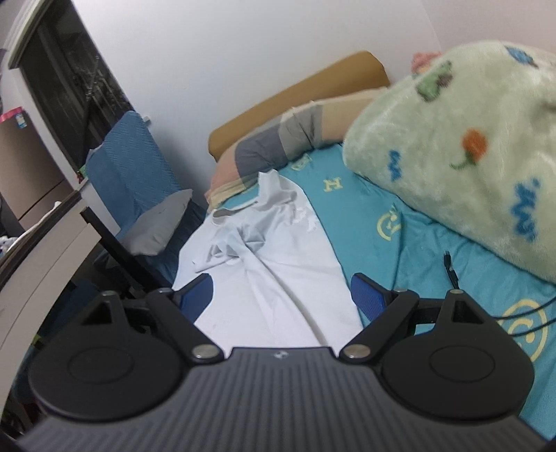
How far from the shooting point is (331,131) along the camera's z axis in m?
0.684

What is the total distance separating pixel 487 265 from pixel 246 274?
0.374 meters

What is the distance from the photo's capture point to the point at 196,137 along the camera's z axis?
1169 millimetres

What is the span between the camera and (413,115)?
1.039 ft

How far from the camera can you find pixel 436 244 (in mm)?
304

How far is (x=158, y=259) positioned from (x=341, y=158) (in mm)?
757

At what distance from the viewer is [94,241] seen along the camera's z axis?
730 mm

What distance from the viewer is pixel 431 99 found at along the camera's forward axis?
0.283 meters

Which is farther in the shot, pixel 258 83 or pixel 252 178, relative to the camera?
pixel 258 83

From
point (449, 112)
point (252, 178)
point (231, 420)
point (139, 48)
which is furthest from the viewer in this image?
point (139, 48)

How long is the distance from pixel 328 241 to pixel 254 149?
17.42 inches

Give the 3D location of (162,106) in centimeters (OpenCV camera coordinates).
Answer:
(-59.4, -55.8, 109.7)

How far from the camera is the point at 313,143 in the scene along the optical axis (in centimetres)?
71.7

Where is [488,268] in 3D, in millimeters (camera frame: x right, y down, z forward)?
(242, 58, 228)

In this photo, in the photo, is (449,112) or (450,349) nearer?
(450,349)

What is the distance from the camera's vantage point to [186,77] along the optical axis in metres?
1.000

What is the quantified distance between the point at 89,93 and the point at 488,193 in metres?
1.882

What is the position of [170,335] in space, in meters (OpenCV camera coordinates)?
(-0.032, 0.033, 0.063)

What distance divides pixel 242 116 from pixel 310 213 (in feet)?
2.339

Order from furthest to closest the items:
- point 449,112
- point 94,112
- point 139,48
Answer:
point 94,112 → point 139,48 → point 449,112

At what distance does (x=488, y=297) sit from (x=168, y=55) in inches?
53.19

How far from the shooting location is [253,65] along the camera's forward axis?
0.941 m

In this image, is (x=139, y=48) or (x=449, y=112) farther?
(x=139, y=48)
